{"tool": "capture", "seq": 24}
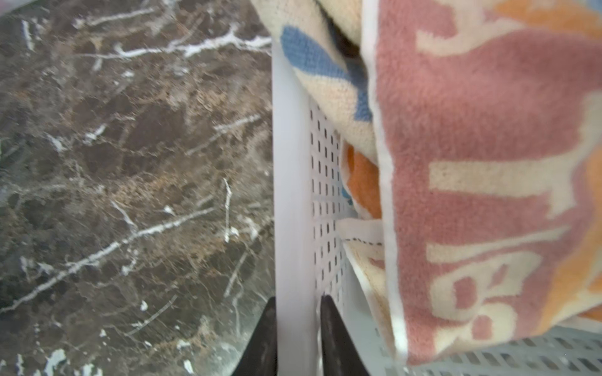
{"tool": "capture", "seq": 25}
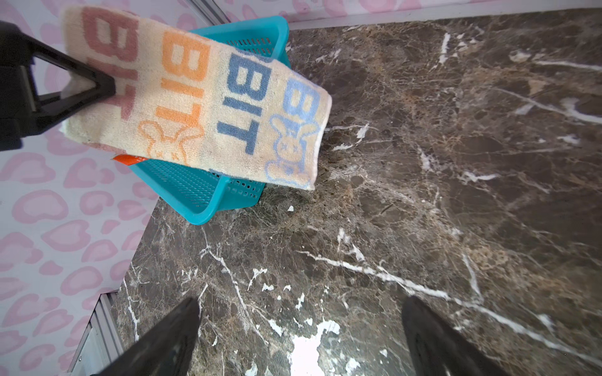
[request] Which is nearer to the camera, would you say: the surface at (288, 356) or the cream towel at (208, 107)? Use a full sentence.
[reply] Looking at the surface at (288, 356) and the cream towel at (208, 107), what sits nearer the lens is the cream towel at (208, 107).
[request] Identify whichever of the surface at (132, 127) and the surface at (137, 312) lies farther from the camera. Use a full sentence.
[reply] Of the surface at (132, 127) and the surface at (137, 312), the more remote from the camera is the surface at (137, 312).
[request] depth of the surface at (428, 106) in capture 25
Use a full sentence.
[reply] The range from the camera to the surface at (428, 106) in capture 25 is 9.8 inches.
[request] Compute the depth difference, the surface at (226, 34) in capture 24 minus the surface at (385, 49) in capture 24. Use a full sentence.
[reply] Depth-wise, the surface at (226, 34) in capture 24 exceeds the surface at (385, 49) in capture 24 by 5.7 inches.
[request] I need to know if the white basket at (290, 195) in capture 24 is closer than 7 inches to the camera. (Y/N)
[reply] Y
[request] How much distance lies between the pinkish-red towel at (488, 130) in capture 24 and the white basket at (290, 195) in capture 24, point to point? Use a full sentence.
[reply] Going straight from the pinkish-red towel at (488, 130) in capture 24 to the white basket at (290, 195) in capture 24 covers 2.6 inches.
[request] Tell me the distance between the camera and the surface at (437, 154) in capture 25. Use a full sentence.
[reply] From where the picture was taken, the surface at (437, 154) in capture 25 is about 9.2 inches away.
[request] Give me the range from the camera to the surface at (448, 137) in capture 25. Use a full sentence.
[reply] From the look of it, the surface at (448, 137) in capture 25 is 9.1 inches from the camera.
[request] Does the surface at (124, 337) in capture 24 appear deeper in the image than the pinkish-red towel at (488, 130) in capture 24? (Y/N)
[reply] Y
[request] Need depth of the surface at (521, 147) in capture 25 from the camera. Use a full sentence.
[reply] From the look of it, the surface at (521, 147) in capture 25 is 7.8 inches from the camera.
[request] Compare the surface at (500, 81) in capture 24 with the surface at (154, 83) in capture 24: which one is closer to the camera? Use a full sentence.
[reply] In the depth comparison of the surface at (500, 81) in capture 24 and the surface at (154, 83) in capture 24, the closer one is the surface at (500, 81) in capture 24.
